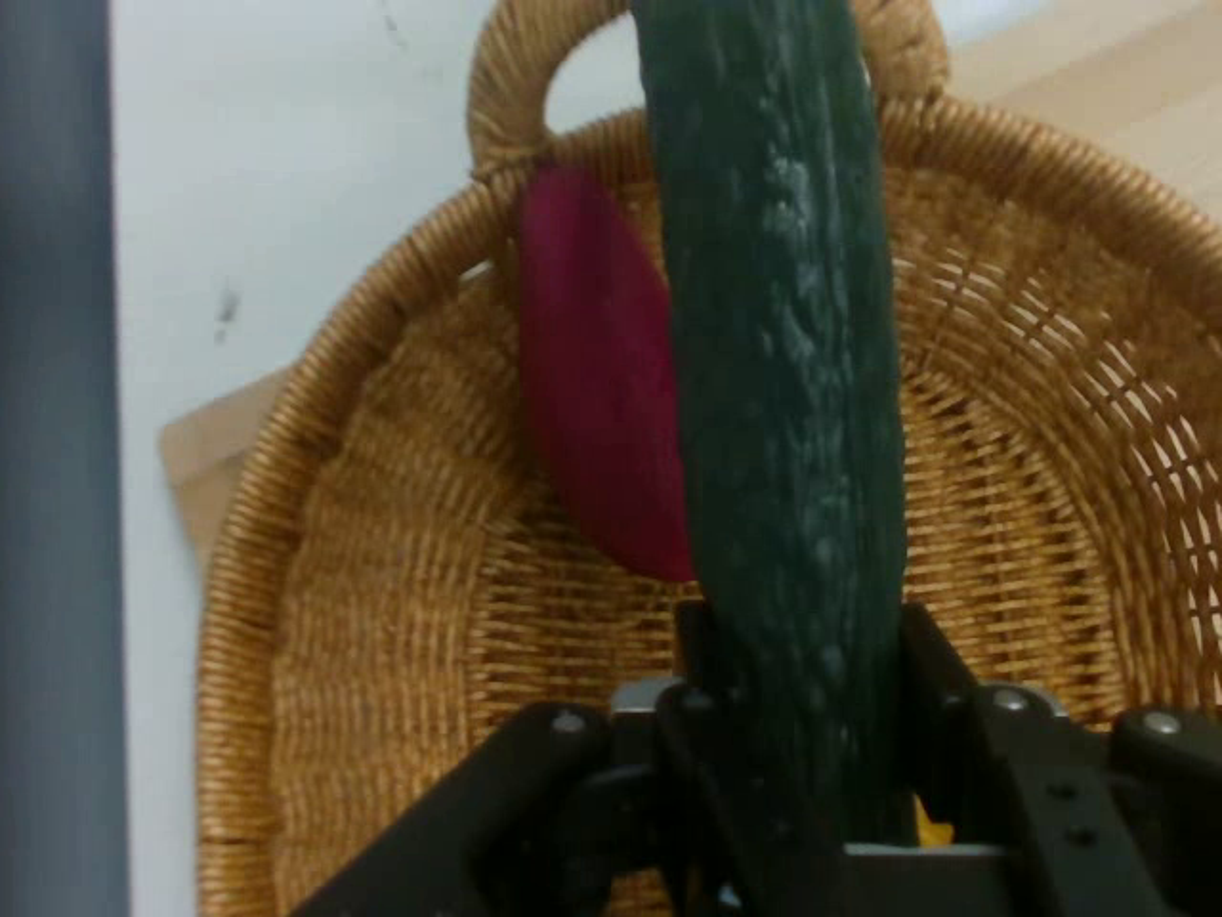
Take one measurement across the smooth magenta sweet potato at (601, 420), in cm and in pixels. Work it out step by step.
True size: about 9.2 cm
Edges: (579, 168), (614, 558)
Size in the image = sqrt((614 - 579)^2 + (558 - 168)^2) = 392 px
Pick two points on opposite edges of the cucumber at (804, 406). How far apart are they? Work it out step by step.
True size: about 2.9 cm
Edges: (681, 420), (897, 396)
Size in the image = sqrt((897 - 681)^2 + (420 - 396)^2) = 217 px
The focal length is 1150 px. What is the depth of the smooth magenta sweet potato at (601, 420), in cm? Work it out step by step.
Distance = focal length * true size / size in the image = 1150 * 9.2 / 392 = 27.0 cm
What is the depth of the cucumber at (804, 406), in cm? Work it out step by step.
Distance = focal length * true size / size in the image = 1150 * 2.9 / 217 = 15.4 cm
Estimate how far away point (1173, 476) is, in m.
0.283
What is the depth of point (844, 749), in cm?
15.4
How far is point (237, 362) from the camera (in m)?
0.360
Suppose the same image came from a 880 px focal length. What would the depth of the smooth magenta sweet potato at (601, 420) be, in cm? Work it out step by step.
Distance = focal length * true size / size in the image = 880 * 9.2 / 392 = 20.7 cm
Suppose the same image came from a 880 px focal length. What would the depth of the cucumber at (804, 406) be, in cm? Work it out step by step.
Distance = focal length * true size / size in the image = 880 * 2.9 / 217 = 11.8 cm
